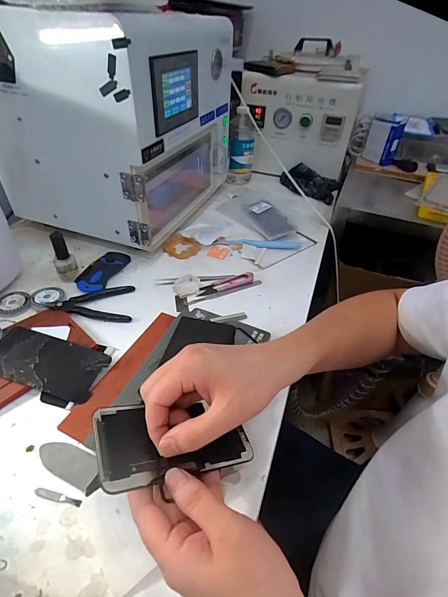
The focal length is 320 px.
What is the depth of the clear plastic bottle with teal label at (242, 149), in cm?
81.0
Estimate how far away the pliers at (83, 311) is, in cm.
47.4
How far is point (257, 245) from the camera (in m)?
0.612
